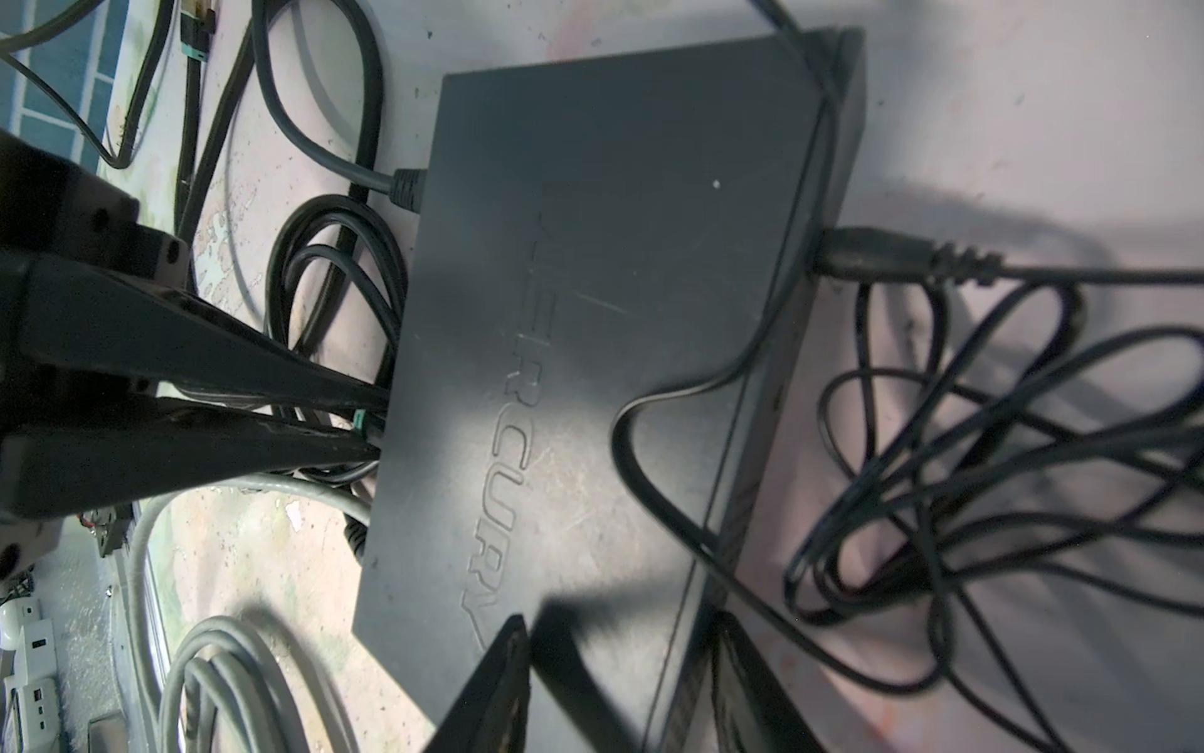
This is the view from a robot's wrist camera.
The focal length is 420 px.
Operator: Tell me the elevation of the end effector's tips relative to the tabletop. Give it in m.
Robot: The drop is 0.019 m.
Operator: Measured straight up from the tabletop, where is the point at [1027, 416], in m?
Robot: Its height is 0.000 m.
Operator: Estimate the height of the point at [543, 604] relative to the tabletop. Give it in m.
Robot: Its height is 0.033 m.
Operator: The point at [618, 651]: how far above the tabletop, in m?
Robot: Its height is 0.033 m.
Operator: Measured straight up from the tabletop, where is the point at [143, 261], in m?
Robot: Its height is 0.066 m.
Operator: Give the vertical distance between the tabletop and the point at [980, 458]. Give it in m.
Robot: It's 0.000 m up.
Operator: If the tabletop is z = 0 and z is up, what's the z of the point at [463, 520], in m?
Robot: Its height is 0.032 m.
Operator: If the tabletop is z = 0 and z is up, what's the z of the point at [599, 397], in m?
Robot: It's 0.029 m up.
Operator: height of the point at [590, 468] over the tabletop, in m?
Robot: Its height is 0.030 m.
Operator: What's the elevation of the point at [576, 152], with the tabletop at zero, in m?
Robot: It's 0.026 m up.
